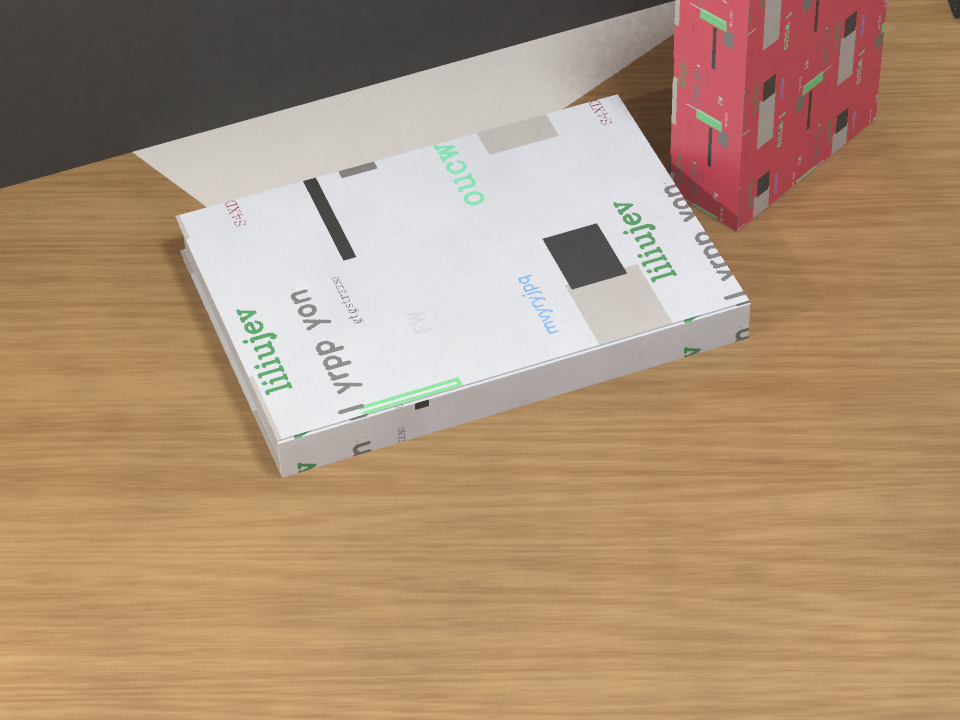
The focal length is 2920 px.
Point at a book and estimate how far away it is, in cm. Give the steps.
Pixel: (457, 282)
Edge pixels: (224, 348), (690, 209)
Apparent size = √((690 − 224)² + (348 − 209)²) = 486 px
Physical size ≈ 19.3 cm
Distance from the camera = focal length × physical size / apparent size = 2920 × 19.3 / 486 = 116.0 cm
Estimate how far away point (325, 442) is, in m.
1.09
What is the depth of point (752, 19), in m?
1.10
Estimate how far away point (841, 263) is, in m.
1.17
